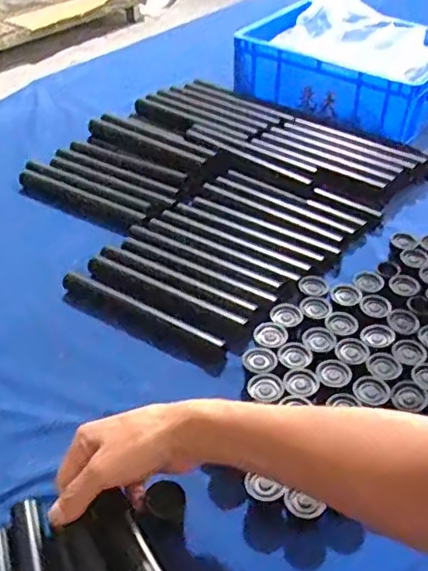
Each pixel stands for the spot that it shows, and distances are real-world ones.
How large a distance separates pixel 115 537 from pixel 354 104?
73.3 centimetres

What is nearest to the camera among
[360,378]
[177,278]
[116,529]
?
[116,529]

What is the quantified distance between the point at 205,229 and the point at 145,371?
234 millimetres

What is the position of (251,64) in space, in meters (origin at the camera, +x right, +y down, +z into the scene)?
(0.062, -0.359, 1.012)

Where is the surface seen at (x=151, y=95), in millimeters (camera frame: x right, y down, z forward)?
(-101, -307, 1014)

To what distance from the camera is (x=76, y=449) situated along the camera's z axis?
1.536 feet

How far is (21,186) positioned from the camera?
88.5 cm

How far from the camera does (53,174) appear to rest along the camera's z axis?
2.937 feet

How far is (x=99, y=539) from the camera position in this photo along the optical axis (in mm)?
459

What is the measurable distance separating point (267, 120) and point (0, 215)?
42.0cm

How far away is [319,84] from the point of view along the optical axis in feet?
3.152

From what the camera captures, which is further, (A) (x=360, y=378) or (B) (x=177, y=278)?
(B) (x=177, y=278)

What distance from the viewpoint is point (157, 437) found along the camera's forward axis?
1.438ft

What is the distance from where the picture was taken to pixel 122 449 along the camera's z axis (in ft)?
1.445

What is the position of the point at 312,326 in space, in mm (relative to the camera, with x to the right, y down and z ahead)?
(106, 44, 648)

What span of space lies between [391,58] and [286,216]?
40.7 cm

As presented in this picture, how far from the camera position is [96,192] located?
0.864 meters

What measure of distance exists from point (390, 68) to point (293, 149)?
277 mm

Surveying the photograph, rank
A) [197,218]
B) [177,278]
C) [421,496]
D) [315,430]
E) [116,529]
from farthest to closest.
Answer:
[197,218], [177,278], [116,529], [315,430], [421,496]

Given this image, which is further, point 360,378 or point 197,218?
point 197,218

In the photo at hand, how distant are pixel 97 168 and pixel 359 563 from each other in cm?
64.8

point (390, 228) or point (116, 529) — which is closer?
point (116, 529)

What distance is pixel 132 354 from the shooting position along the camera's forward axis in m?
0.663
